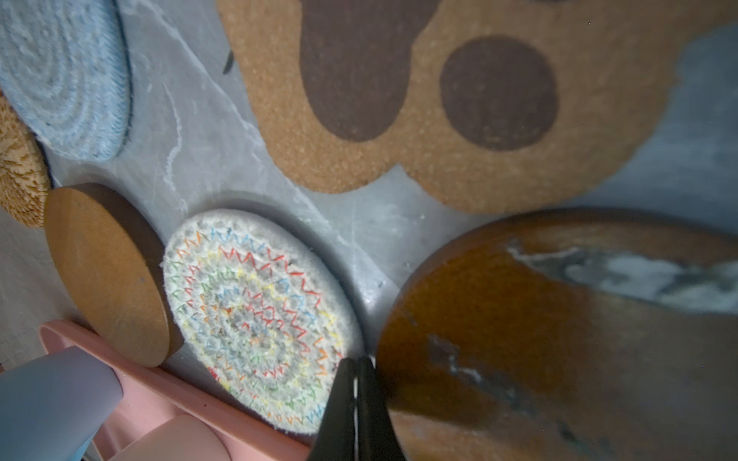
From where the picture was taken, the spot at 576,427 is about 2.5 inches away.
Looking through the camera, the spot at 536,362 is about 2.5 inches away.
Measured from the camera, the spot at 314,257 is 3.6 inches away.
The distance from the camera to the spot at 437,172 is 2.6 inches.
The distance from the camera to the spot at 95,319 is 6.7 inches.
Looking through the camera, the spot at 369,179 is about 2.9 inches away.
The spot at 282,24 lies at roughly 2.7 inches from the camera.
